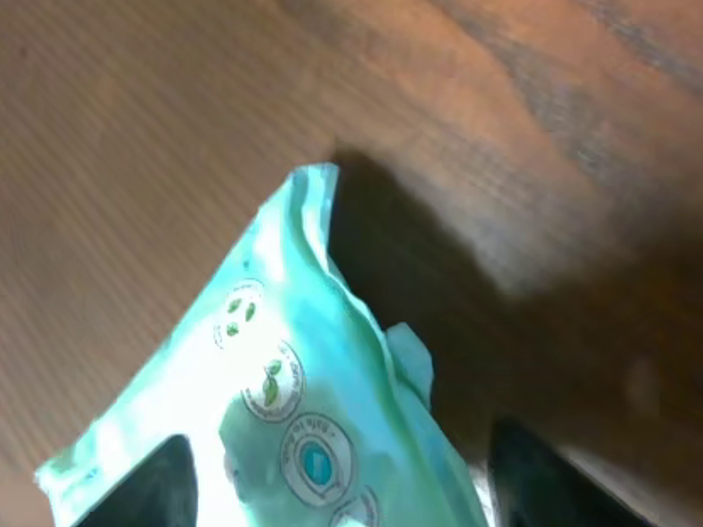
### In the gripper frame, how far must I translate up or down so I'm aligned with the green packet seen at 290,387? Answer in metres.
0.015 up

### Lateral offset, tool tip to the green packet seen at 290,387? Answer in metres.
0.006 to the left

